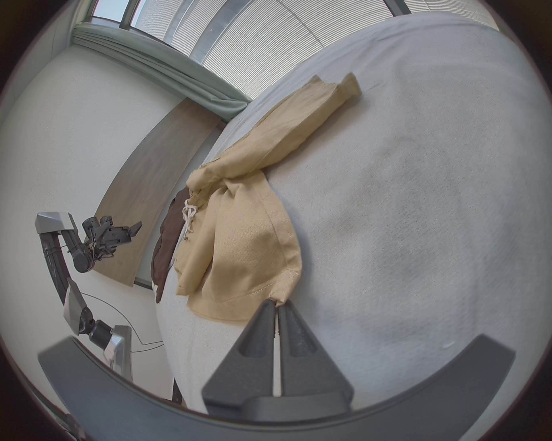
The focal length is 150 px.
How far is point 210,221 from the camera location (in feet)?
0.602

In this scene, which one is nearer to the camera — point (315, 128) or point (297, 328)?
point (297, 328)

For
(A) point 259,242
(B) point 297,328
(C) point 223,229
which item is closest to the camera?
(B) point 297,328

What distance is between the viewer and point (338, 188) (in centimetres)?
10.0

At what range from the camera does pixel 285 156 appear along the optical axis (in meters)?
0.165

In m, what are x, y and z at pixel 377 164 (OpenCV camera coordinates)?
(0.068, -0.038, 0.084)

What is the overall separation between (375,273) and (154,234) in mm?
1101

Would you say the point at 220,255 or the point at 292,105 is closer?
the point at 220,255

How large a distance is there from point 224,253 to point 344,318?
0.091 metres

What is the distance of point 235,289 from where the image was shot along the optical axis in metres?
0.108

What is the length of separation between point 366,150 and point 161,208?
108.0cm

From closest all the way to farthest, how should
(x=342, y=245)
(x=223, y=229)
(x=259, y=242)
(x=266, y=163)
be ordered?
(x=342, y=245)
(x=259, y=242)
(x=223, y=229)
(x=266, y=163)

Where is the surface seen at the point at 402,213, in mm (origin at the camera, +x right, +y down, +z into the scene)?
(66, -4, 63)

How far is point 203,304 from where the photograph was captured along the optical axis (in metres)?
0.163

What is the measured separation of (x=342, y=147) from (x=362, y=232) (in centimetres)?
7.9

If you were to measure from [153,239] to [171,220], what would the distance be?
524mm

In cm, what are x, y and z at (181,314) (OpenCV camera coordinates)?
(-16.3, 16.4, 20.6)

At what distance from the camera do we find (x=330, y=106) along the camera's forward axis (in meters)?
0.122

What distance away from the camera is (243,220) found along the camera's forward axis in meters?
0.119

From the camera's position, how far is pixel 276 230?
0.340 ft

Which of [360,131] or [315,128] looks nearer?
[360,131]

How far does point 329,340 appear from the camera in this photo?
0.202 feet
